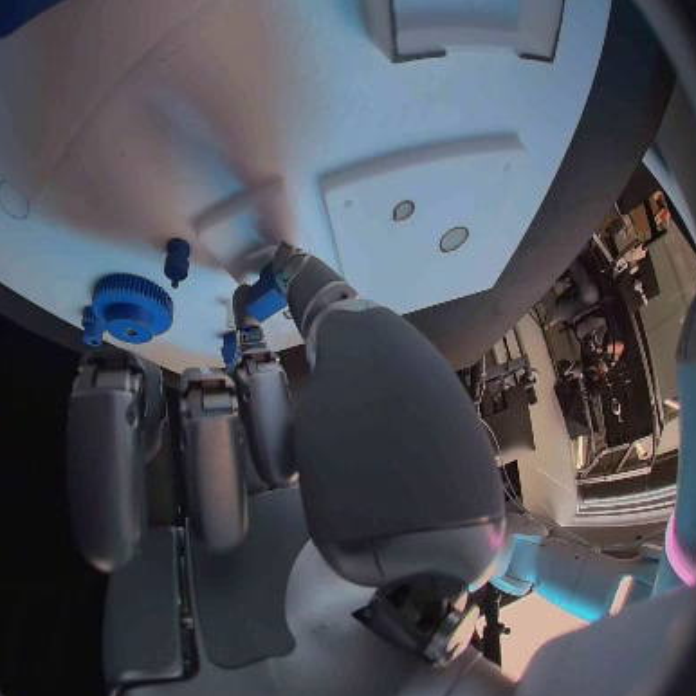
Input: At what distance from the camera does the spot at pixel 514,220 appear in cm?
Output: roughly 15.2 centimetres
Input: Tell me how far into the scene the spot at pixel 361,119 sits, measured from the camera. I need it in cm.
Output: roughly 8.6 centimetres
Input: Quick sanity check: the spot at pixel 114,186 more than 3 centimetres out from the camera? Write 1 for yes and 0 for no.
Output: 1
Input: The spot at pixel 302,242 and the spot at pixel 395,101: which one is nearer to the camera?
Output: the spot at pixel 395,101
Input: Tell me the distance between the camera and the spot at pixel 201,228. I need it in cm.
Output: roughly 10.0 centimetres
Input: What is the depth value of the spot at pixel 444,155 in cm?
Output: roughly 10.1 centimetres
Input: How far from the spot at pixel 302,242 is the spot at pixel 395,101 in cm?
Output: roughly 7.7 centimetres
